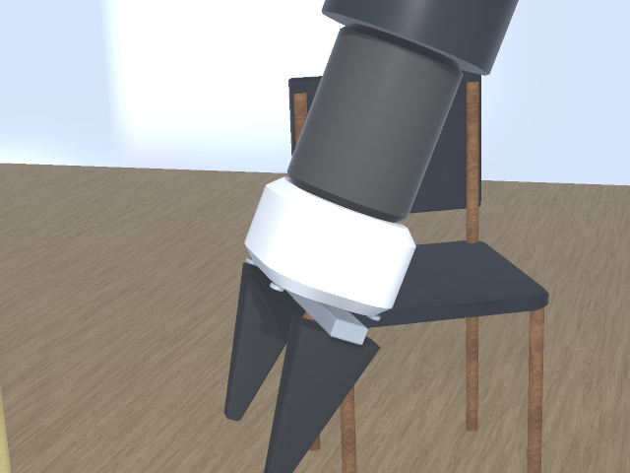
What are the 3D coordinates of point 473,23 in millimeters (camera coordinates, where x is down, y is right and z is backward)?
(-69, 51, -353)

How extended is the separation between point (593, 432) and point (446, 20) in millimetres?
2336

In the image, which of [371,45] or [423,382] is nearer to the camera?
[371,45]

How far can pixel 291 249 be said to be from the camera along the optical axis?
35.9cm

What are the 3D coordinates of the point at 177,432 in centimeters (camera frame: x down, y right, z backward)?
(47.0, -33.0, -262.6)

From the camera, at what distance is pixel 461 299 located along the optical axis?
6.834ft

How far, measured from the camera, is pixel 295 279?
0.358 meters

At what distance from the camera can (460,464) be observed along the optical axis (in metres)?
2.413

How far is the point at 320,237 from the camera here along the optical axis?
35.6 cm

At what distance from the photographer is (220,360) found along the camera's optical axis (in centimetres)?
306.1

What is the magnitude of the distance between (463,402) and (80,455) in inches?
36.98

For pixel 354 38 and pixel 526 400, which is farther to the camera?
pixel 526 400

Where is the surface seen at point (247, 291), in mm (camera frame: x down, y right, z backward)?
(21, -26, -413)

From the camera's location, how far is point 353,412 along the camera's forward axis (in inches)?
81.87

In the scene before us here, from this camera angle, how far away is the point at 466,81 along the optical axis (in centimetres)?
236.0

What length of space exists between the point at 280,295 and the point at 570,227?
3.975 m

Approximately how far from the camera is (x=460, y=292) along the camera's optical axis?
2.122 m

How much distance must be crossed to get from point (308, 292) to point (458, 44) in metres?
0.094

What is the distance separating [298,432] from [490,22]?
0.149m

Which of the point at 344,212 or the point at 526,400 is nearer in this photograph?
the point at 344,212

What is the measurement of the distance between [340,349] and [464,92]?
6.775 ft
